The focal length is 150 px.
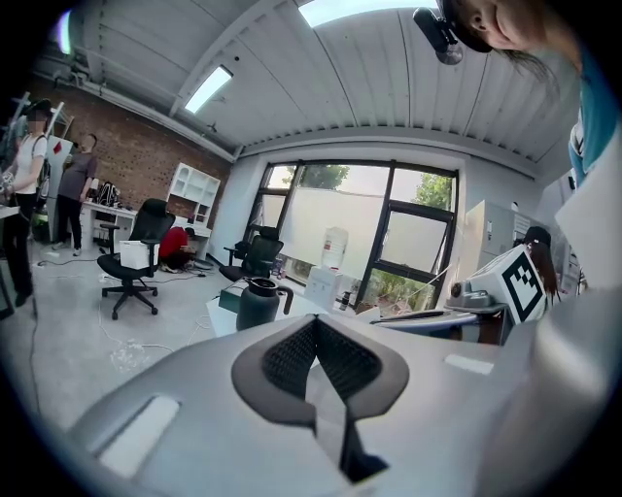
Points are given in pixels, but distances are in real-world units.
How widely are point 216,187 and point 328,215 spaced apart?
8.978 ft

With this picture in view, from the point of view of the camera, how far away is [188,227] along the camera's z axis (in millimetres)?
2070

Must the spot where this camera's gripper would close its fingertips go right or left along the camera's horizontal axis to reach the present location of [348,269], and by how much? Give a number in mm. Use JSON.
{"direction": "right", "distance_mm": 515}

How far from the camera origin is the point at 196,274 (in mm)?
2095

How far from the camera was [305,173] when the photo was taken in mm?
2630

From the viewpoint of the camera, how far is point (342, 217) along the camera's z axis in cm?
218.8

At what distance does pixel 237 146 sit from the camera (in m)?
2.931

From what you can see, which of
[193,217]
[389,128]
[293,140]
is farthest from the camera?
[193,217]

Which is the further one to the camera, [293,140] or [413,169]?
[293,140]

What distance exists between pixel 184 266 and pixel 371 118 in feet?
12.087

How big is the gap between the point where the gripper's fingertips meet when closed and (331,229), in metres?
1.538

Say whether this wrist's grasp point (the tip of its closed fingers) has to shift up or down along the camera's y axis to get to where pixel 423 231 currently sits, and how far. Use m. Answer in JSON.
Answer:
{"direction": "up", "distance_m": 0.240}

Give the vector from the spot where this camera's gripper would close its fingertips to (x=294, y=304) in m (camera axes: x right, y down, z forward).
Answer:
(-0.111, 0.300, 0.734)

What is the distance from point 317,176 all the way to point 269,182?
3.865ft

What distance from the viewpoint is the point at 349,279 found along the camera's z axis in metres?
2.035

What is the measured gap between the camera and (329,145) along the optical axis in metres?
2.051

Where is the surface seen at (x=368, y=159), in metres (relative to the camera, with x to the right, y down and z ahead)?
(0.896, -1.369, 2.042)

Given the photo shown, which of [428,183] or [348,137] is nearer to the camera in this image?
[428,183]

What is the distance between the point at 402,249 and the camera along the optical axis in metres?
1.739

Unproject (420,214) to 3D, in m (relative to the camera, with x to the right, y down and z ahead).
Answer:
(1.407, -0.416, 1.635)

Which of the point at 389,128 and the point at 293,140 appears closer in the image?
the point at 389,128

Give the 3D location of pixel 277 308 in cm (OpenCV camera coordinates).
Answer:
(-11.9, 21.4, 47.3)

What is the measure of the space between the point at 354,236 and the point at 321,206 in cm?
76.5

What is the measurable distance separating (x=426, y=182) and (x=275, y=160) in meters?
2.862

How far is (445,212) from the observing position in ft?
4.805

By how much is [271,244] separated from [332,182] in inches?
56.38

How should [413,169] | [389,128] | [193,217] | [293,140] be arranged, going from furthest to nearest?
[193,217], [293,140], [413,169], [389,128]
